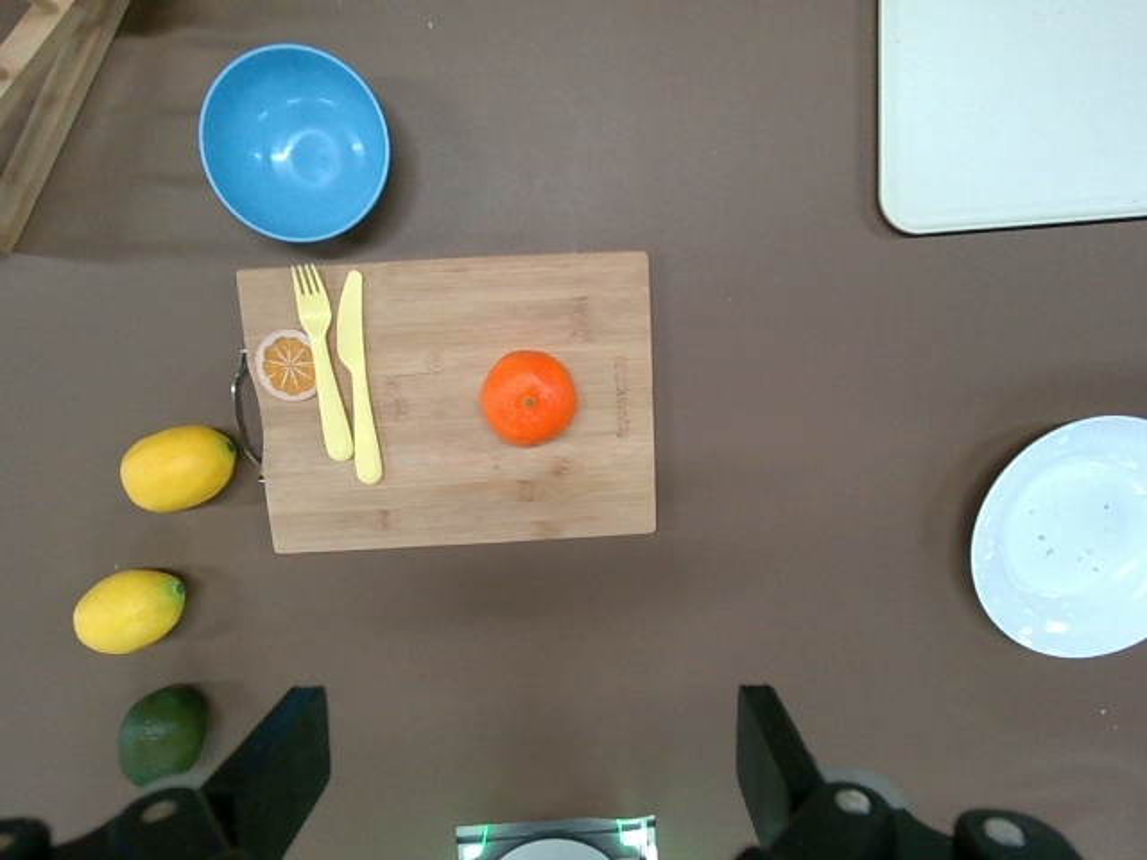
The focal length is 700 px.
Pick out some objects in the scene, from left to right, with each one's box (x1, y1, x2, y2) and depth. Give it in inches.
yellow lemon: [73, 570, 185, 654]; 21.8 in
green lime: [118, 684, 208, 787]; 22.7 in
yellow lemon: [120, 425, 237, 512]; 21.2 in
blue bowl: [199, 45, 391, 242]; 21.0 in
wooden cutting board: [237, 253, 656, 554]; 22.2 in
orange slice: [254, 330, 317, 401]; 22.1 in
gold fork: [290, 263, 353, 460]; 21.8 in
gold knife: [337, 271, 384, 484]; 22.7 in
orange tangerine: [480, 349, 579, 446]; 20.5 in
white tray: [878, 0, 1147, 233]; 22.2 in
white plate: [971, 416, 1147, 658]; 24.7 in

